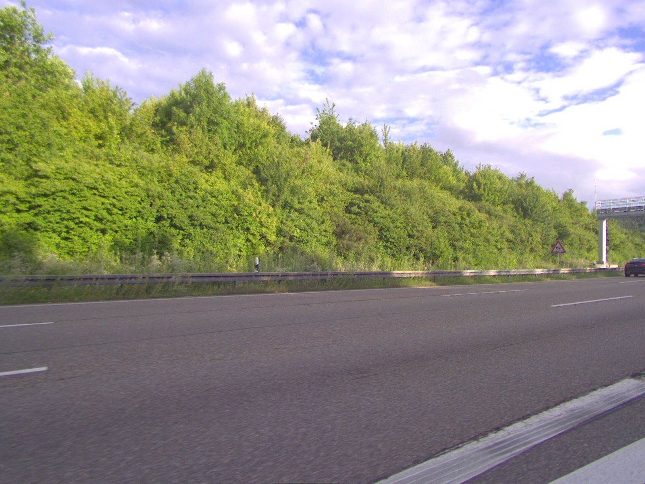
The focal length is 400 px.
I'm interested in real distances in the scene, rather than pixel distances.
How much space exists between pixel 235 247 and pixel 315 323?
12399 mm

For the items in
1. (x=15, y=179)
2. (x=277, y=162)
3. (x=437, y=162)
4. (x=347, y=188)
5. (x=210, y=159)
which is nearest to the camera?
(x=15, y=179)

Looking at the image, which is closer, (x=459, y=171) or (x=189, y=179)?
(x=189, y=179)

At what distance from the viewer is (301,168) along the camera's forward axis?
96.1 feet

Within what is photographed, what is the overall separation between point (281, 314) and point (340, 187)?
19663mm

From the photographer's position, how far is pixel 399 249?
2651 cm

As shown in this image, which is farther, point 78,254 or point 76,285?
point 78,254

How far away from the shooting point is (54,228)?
16.8m

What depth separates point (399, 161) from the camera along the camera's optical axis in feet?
140

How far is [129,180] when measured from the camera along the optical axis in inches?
756

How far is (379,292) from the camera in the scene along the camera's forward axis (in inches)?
559

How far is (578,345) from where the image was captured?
6.33 meters

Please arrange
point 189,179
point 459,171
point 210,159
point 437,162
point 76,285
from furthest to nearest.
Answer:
1. point 459,171
2. point 437,162
3. point 210,159
4. point 189,179
5. point 76,285

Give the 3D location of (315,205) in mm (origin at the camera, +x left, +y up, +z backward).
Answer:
(471, 2266, -25422)

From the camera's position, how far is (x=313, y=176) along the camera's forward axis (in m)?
29.0

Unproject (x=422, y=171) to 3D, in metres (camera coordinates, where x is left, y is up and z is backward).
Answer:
(-12.34, 8.42, -49.93)

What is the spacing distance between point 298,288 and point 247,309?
6528 mm

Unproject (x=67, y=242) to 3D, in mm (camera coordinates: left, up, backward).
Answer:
(10748, -13, -16339)

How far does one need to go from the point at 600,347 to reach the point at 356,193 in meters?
22.2

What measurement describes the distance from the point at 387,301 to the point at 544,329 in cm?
453

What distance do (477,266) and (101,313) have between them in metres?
26.5

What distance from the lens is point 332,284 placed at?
17049 mm

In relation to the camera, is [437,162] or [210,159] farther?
[437,162]
